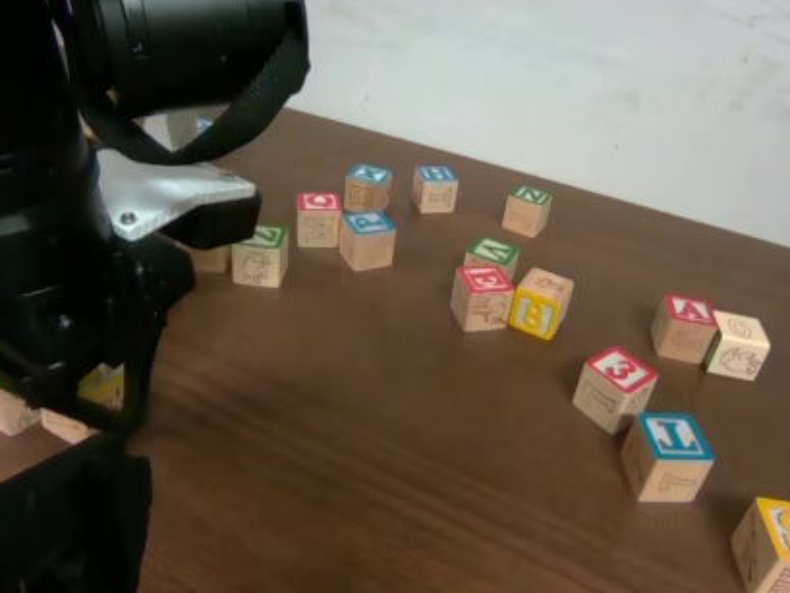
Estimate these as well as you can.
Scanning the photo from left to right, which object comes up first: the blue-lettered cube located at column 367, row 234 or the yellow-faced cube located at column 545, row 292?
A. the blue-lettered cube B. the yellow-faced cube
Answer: A
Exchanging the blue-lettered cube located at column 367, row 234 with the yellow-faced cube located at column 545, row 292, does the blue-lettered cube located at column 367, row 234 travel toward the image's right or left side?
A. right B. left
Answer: A
